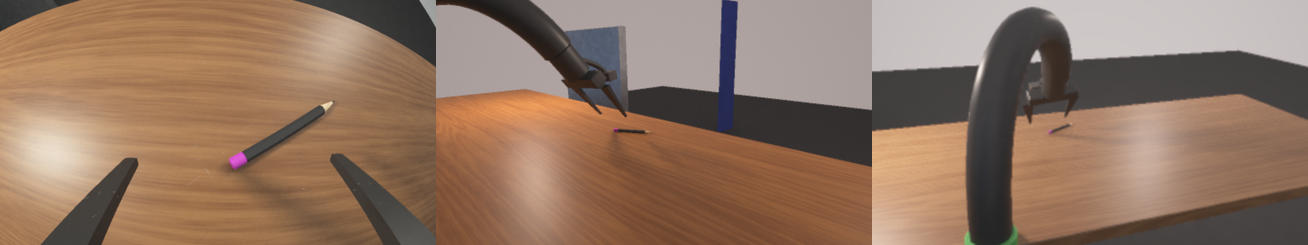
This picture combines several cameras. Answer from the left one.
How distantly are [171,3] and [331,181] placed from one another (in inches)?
9.11

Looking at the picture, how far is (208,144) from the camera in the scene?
5.40 inches

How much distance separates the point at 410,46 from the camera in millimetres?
1186

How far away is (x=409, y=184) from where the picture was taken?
0.139 meters

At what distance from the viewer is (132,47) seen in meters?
0.153

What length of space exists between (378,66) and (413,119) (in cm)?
9.3

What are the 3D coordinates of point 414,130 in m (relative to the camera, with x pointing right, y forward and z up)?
(0.269, 0.157, -0.011)

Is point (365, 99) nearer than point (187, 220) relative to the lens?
No

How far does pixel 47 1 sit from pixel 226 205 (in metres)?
1.719

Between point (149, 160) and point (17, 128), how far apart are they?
0.174m

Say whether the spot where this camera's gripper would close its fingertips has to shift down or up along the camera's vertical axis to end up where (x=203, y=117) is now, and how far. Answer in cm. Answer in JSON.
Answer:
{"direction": "up", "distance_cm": 2.3}

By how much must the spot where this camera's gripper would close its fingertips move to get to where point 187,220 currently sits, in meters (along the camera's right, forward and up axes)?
(-0.033, 0.033, -0.051)

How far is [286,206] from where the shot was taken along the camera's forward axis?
0.424 ft

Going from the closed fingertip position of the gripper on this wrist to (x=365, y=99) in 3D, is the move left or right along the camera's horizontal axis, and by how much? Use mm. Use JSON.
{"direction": "right", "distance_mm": 148}

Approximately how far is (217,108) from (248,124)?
0.027 meters

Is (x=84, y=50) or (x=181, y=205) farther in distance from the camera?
(x=84, y=50)

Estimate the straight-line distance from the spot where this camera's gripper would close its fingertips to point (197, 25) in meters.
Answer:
0.136

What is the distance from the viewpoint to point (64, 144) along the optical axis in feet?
0.419

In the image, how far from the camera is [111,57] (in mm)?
150

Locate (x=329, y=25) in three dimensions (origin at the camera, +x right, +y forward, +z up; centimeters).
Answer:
(13.4, 17.9, 11.6)

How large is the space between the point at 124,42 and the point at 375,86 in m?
0.275

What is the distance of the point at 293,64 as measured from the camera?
159 mm

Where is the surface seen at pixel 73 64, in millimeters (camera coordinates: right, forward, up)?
(-146, 146, 58)

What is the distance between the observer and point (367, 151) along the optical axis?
0.145 meters
